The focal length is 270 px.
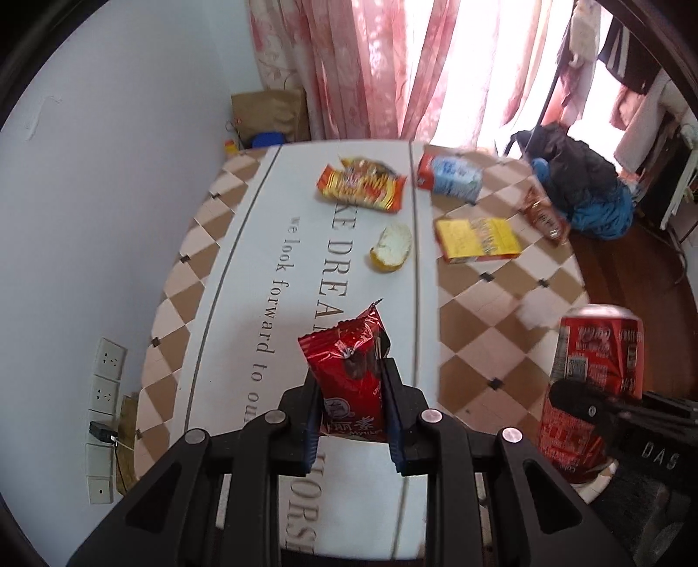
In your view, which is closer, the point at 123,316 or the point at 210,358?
the point at 210,358

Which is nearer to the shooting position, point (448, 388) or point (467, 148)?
point (448, 388)

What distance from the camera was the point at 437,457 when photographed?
61 millimetres

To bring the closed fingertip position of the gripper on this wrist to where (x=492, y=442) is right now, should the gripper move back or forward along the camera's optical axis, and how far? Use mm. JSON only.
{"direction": "back", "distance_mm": 63}

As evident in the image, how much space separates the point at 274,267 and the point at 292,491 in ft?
0.759

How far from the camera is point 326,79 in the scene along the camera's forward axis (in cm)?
60.5

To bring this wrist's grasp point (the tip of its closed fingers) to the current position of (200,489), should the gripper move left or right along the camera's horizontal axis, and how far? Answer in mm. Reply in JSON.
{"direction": "left", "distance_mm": 39}

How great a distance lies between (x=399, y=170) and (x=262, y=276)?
241mm

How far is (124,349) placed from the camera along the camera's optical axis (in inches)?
18.31

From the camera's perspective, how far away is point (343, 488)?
187 millimetres

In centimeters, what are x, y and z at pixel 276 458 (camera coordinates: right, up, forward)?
(-2.1, -4.7, 6.5)

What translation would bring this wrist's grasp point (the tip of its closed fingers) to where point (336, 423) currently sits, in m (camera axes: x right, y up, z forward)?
(-0.005, -0.015, -0.035)

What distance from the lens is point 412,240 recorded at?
29.4 centimetres

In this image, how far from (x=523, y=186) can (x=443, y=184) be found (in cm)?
16.2

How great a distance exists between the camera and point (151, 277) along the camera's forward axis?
0.563 m

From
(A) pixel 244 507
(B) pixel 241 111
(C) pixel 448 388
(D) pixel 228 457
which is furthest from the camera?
(B) pixel 241 111

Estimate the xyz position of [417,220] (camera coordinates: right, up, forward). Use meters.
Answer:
(0.082, 0.091, 0.307)

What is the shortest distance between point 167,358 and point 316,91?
932 mm

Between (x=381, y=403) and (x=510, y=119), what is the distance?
3.919 feet

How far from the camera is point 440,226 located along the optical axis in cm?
28.7

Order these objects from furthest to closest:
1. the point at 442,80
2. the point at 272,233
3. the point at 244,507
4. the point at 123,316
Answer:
the point at 442,80, the point at 123,316, the point at 272,233, the point at 244,507

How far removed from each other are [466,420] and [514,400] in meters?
0.055

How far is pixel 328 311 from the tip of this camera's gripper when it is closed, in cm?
13.5

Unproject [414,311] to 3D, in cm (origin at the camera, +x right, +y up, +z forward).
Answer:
(6.4, -1.6, 25.6)

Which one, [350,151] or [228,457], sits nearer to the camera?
[228,457]

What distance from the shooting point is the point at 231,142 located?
0.816 meters

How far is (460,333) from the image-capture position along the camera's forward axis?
0.243 meters
